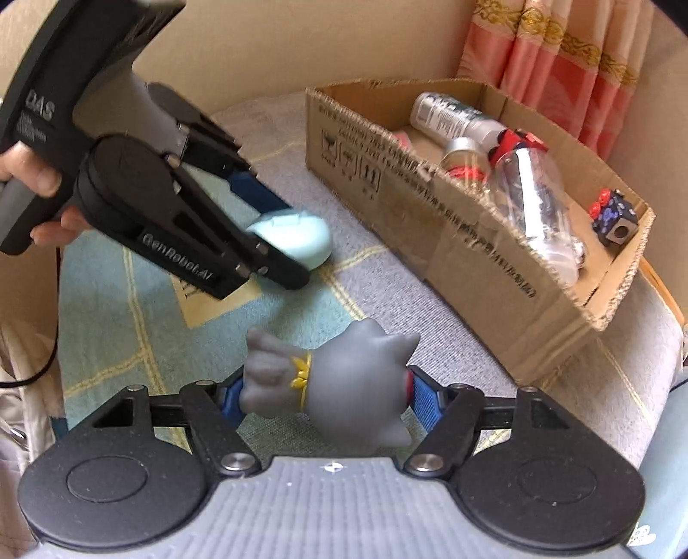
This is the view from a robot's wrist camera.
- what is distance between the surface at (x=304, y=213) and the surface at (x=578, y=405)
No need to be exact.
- The vector from the surface at (x=304, y=213) to the surface at (x=578, y=405) has a length of 23 cm.
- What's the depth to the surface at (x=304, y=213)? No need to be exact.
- The depth at the surface at (x=304, y=213) is 20 cm.
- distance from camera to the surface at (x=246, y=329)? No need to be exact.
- The camera is separated from the surface at (x=246, y=329) by 18 cm.
